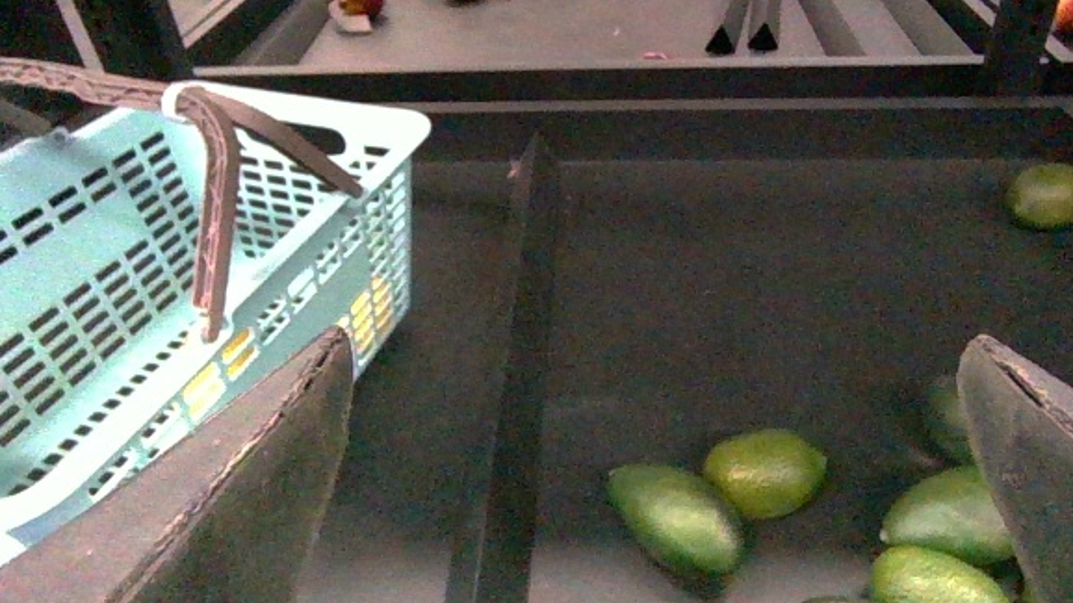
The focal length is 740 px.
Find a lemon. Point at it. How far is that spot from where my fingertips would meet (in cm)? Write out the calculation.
Where the fingertips would meet: at (652, 358), depth ≈ 10.0 cm
Lemon: at (769, 472), depth ≈ 49.0 cm
Ahead = object depth − fingertip depth = 49.0 − 10.0 = 39.0 cm
Right of the fingertips ≈ 10.8 cm
Down from the fingertips ≈ 16.3 cm
Total distance = √(ahead² + right² + down²) = √(39.0² + 10.8² + 16.3²) = 43.6 cm
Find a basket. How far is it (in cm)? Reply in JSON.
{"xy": [117, 364], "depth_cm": 62.1}
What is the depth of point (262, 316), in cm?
43.8
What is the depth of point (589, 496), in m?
0.519
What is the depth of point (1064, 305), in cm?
66.5
